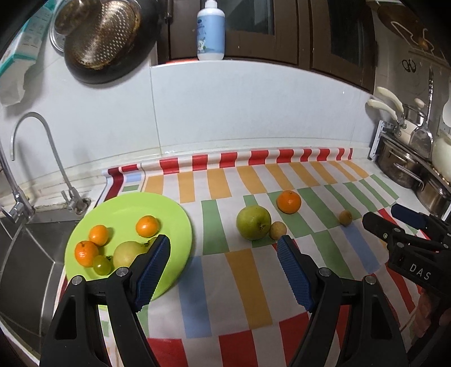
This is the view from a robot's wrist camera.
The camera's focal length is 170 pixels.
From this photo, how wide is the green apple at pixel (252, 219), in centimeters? Roughly 5 cm
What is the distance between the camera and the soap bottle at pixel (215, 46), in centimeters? Roughly 26 cm
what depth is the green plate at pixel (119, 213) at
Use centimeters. Roughly 27 cm
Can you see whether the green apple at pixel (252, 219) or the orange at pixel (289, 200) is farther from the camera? The orange
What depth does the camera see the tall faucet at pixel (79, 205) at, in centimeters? Roughly 30 cm
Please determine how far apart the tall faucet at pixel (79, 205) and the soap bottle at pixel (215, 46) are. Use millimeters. Roughly 459 mm
